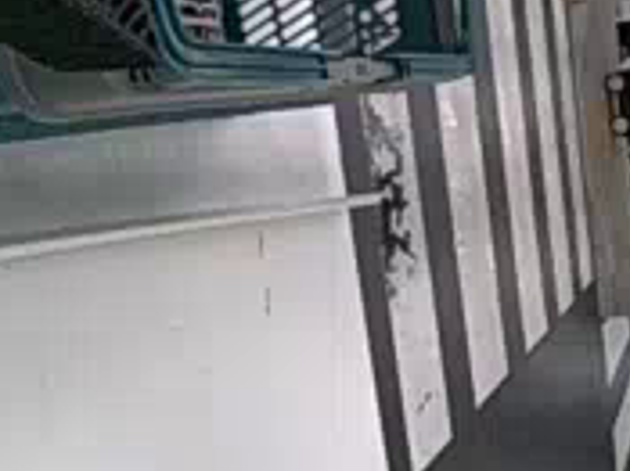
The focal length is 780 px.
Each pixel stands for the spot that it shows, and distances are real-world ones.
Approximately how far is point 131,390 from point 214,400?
0.227ft

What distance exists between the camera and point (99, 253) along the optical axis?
409mm

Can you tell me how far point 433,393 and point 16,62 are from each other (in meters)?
2.716

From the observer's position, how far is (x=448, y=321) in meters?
3.005

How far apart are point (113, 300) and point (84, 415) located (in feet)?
0.195

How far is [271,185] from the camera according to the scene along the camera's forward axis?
559 millimetres

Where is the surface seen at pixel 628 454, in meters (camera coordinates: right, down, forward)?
(3.083, 2.174, 7.197)

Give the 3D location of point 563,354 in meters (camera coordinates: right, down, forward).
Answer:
(1.616, 0.773, 4.872)

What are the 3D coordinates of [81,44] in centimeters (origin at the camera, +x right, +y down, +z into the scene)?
(-4.3, -3.6, 16.0)

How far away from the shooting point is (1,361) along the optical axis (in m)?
0.353

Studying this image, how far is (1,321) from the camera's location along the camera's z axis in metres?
0.355

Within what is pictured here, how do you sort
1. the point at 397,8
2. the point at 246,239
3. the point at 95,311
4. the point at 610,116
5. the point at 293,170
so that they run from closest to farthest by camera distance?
the point at 95,311
the point at 397,8
the point at 246,239
the point at 293,170
the point at 610,116

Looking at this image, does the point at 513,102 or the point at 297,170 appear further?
the point at 513,102

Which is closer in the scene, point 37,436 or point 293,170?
point 37,436

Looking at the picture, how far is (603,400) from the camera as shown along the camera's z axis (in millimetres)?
6055

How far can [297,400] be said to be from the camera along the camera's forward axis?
1.803 feet

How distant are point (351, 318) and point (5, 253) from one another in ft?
1.150

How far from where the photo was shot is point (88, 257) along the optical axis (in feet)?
1.319

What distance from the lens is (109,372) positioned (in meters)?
0.404

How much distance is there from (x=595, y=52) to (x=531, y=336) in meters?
3.804

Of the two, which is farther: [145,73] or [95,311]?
[95,311]

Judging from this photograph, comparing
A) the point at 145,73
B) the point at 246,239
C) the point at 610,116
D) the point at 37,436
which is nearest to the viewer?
the point at 145,73

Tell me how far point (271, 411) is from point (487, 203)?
3264 mm
